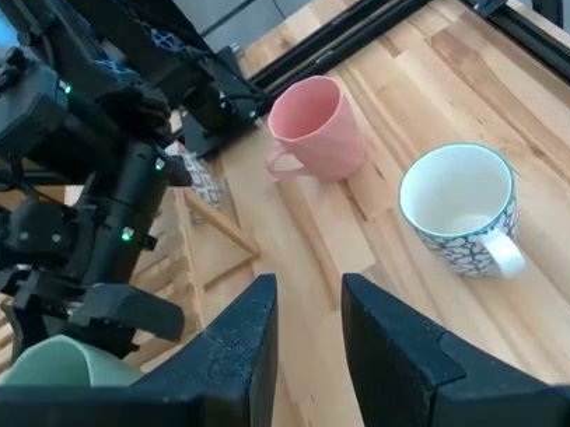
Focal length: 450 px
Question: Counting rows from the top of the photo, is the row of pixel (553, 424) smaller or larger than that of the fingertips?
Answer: Larger.

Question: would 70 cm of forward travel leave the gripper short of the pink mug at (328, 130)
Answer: No.

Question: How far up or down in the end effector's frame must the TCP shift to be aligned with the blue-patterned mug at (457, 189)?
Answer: Down 6.3 cm.

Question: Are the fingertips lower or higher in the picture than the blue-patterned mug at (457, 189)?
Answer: Lower.

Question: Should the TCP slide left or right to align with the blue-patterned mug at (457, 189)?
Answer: Right.

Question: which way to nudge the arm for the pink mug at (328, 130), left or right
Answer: Right.

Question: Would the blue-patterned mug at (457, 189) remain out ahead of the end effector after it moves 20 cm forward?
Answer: Yes.

